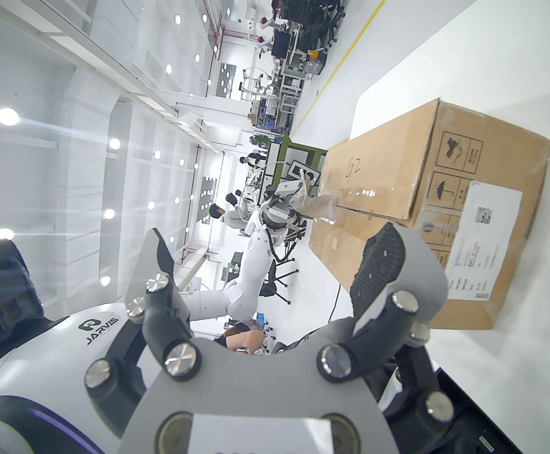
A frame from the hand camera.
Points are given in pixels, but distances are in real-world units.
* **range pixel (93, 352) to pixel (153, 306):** 16 inches
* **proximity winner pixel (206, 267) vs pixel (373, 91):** pixel (373, 91)
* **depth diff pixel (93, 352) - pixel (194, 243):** -257 inches
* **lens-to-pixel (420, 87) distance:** 17 inches
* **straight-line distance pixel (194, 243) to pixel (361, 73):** 248 inches
